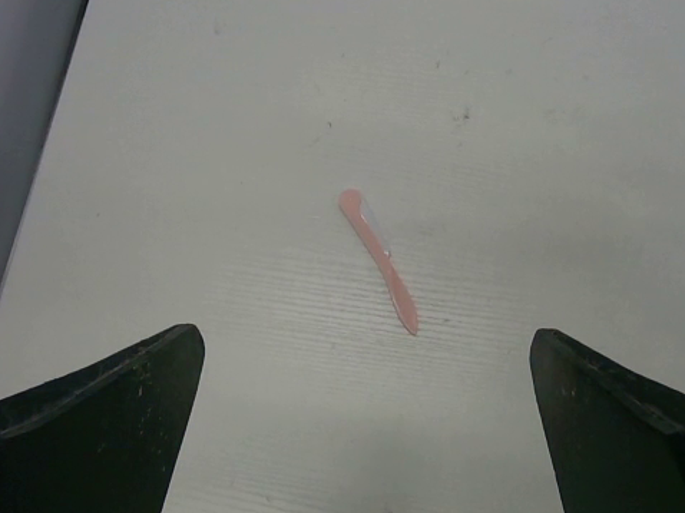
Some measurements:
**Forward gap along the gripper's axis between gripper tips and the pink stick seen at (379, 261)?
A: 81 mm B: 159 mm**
B: 159 mm

